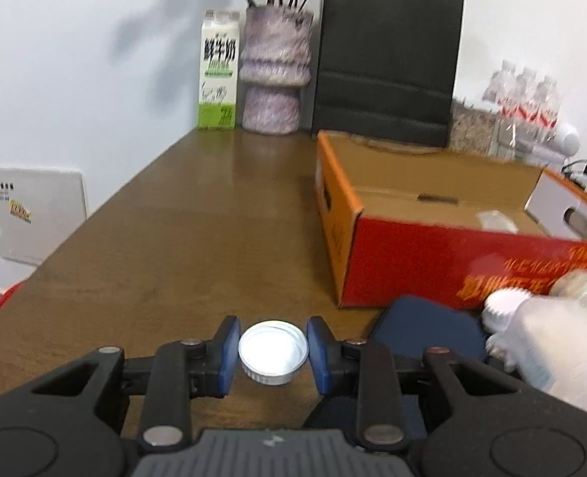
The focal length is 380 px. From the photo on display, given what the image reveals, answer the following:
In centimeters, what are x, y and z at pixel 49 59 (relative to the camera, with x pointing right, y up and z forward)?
(-61.9, 45.8, 73.5)

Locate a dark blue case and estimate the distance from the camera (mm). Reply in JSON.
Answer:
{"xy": [430, 334], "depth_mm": 204}

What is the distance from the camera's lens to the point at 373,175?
458mm

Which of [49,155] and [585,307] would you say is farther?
[49,155]

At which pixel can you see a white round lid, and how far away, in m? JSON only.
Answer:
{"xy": [273, 353], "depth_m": 0.132}

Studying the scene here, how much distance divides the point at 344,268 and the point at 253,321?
71mm

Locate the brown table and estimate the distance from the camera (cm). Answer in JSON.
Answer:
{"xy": [187, 248], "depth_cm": 31.8}

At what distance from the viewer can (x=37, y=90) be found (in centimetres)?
77.3

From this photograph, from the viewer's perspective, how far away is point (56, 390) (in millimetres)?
73

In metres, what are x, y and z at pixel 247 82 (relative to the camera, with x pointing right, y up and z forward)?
(-0.084, 0.294, 0.667)

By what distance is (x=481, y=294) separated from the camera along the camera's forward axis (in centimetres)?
26.2

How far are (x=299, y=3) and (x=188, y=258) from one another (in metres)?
0.621

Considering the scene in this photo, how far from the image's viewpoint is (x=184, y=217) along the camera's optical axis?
36.8 cm

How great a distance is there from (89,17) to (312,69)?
55.7 centimetres

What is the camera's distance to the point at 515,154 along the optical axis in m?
0.671

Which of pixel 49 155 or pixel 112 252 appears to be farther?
pixel 49 155

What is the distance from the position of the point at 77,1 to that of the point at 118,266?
801 mm

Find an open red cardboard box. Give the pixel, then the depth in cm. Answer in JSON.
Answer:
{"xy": [455, 243], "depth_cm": 23.7}

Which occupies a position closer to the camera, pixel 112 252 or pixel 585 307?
pixel 585 307

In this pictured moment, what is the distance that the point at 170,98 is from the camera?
0.785 metres

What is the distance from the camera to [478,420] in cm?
6.1
